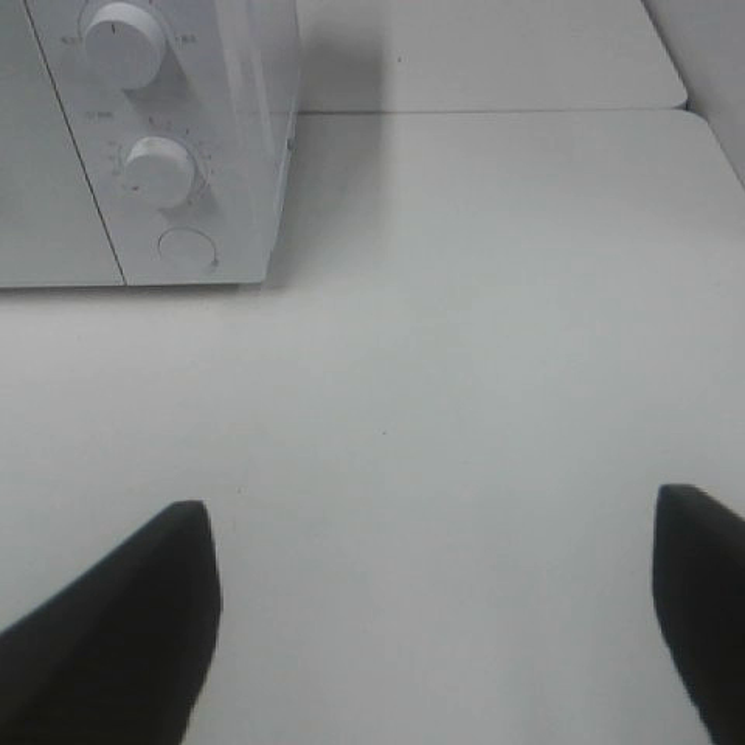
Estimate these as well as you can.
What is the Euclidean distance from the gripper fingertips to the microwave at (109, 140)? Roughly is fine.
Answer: It measures 40 cm.
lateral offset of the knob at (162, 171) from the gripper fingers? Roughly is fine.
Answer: 14 cm to the left, more or less.
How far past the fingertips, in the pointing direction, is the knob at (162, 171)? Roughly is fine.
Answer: About 35 cm, forward only.
